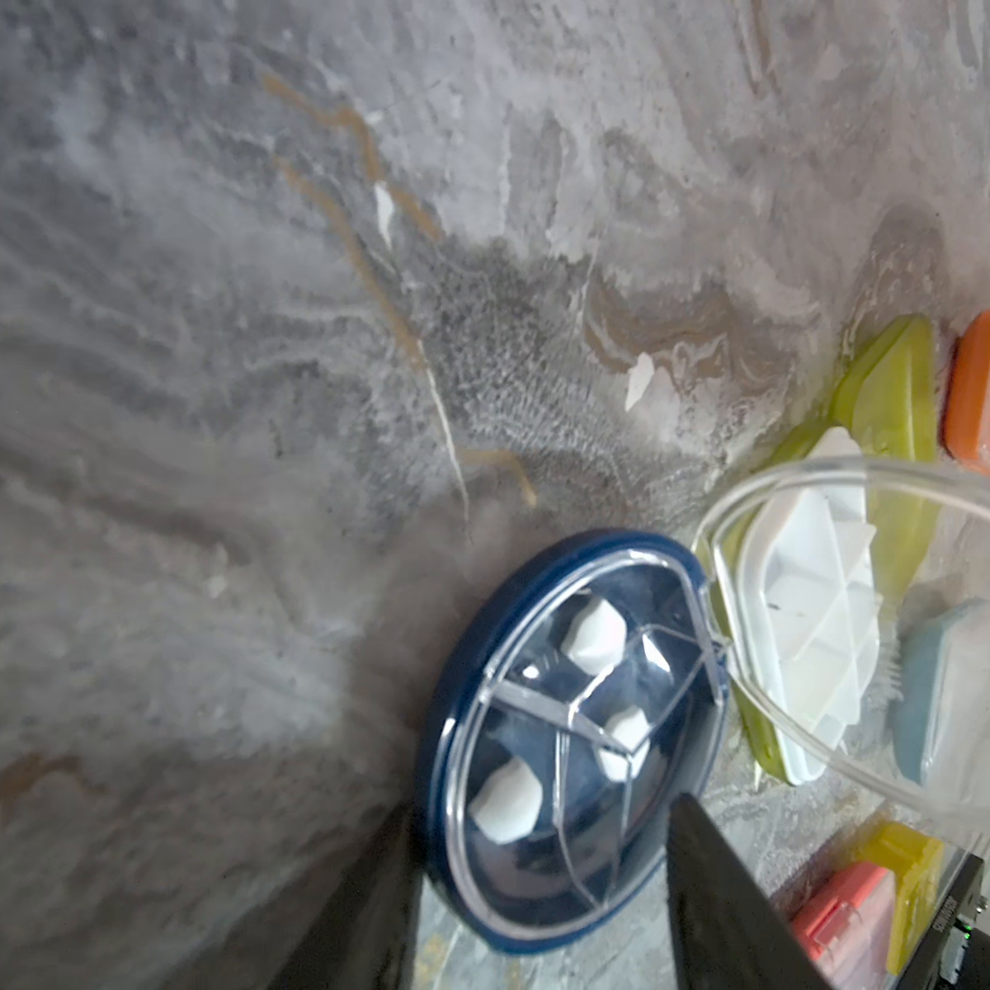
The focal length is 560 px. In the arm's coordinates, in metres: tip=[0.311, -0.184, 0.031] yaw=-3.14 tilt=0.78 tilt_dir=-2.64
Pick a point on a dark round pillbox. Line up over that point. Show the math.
Dark round pillbox: pixel (563, 754)
Where the gripper would land: (525, 804)
Gap right in the image: about 0.010 m
Gap up in the image: about 0.005 m
Image right, in the arm's axes = (cos(yaw), sin(yaw)) = (cos(-3.14), sin(-3.14)) = (-1.000, -0.002)
Image up, in the arm's axes = (-sin(yaw), cos(yaw)) = (0.002, -1.000)
Move = gap right * image right + gap up * image up = 0.010 * (-1.000, -0.002) + 0.005 * (0.002, -1.000) = (-0.010, -0.005) m
New position = tip + move = (0.311, -0.184) + (-0.010, -0.005) = (0.301, -0.189) m
Length of the move = sqrt((-0.010)^2 + (-0.005)^2) = 0.011 m
Lined up to begin with (within 0.02 m)? 0.011 < 0.02, so yes
